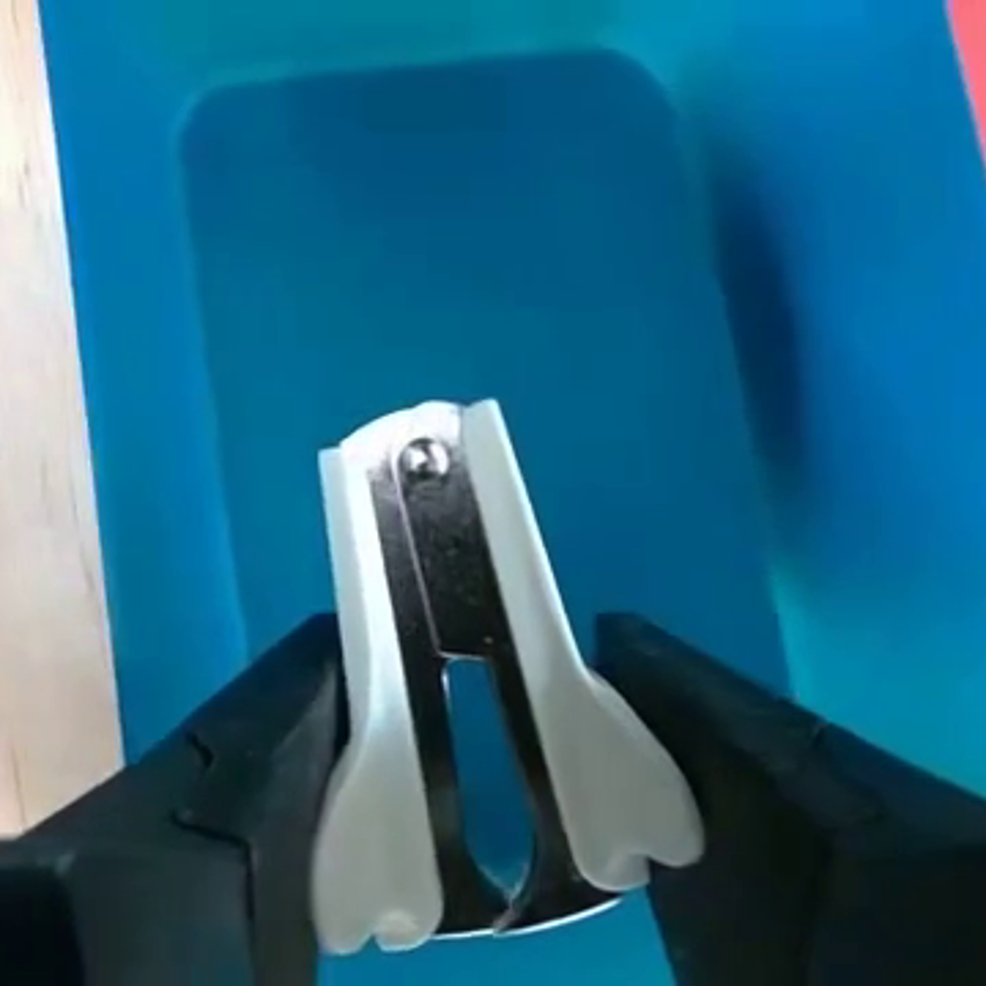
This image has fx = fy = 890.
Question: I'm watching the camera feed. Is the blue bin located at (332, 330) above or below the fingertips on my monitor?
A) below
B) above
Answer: B) above

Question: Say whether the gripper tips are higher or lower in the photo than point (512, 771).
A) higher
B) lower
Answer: A) higher

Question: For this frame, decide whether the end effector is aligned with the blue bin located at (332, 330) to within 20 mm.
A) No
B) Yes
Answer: A) No

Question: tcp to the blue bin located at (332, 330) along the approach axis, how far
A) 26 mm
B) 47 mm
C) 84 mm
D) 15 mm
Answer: C) 84 mm

